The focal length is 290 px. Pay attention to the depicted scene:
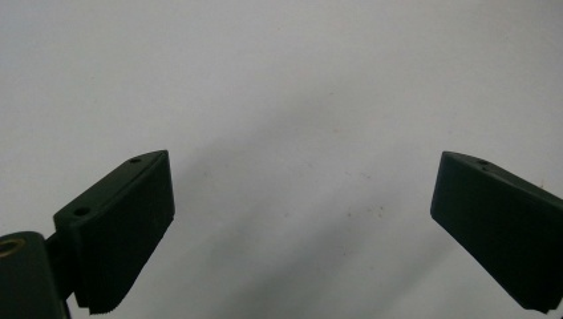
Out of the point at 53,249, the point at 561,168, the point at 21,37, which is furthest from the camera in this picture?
the point at 21,37

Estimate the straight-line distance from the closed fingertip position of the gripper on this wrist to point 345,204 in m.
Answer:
0.036

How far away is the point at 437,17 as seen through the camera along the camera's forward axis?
179 millimetres

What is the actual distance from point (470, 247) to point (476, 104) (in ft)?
0.345

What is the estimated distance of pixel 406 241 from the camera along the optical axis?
129 mm

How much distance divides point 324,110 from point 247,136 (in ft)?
0.140

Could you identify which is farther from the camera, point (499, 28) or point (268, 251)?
point (499, 28)

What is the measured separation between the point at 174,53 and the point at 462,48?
0.554 feet

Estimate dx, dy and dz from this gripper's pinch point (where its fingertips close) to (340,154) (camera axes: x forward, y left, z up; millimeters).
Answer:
(32, -19, 4)

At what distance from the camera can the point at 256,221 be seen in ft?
0.428

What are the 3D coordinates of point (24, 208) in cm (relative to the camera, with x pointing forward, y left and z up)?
(12.9, 11.6, -2.2)

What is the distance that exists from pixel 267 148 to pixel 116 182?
7.9 cm

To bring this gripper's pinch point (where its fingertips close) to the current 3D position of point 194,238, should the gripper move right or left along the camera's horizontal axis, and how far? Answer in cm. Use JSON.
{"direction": "left", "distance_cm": 4.8}

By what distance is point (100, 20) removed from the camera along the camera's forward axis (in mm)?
171

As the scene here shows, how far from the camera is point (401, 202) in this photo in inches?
5.32

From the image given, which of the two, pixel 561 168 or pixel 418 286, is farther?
pixel 561 168

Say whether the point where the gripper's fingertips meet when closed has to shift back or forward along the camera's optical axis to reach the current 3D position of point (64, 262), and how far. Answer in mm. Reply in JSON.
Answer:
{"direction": "back", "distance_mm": 51}

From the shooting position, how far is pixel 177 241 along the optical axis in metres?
0.126

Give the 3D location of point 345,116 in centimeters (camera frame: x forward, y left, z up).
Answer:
(15.1, -3.4, 2.3)

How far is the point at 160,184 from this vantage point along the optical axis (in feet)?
0.287

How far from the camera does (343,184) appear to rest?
0.138 meters

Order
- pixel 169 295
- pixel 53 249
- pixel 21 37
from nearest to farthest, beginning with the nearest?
pixel 53 249 < pixel 169 295 < pixel 21 37

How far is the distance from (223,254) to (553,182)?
162 millimetres

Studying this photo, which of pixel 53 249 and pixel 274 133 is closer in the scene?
pixel 53 249

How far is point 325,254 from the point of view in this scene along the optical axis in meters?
0.126

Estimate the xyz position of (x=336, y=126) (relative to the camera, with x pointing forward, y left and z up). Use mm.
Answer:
(149, -28, 17)

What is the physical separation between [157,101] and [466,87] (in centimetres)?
16.9
